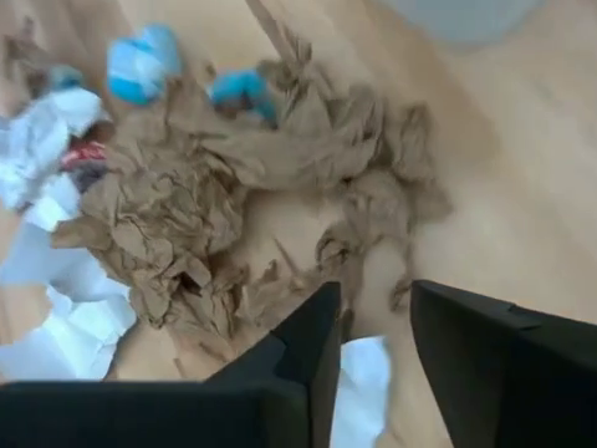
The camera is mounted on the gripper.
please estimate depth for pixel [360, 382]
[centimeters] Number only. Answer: 24.4
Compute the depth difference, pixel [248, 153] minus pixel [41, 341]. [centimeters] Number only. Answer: -7.9
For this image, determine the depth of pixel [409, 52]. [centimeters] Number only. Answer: 26.4
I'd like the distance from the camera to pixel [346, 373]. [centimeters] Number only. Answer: 24.7
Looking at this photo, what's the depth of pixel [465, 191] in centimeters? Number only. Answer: 24.2
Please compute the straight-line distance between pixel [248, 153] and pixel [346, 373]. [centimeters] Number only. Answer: 14.6
